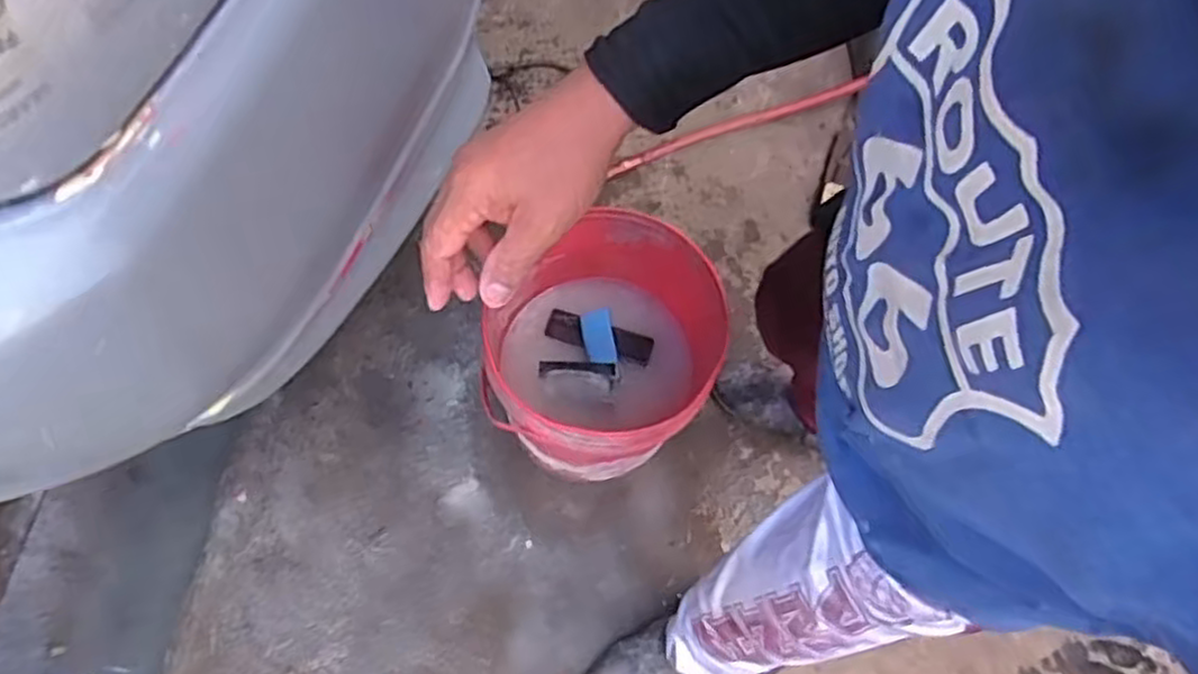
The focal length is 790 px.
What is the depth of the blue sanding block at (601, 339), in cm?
115.3
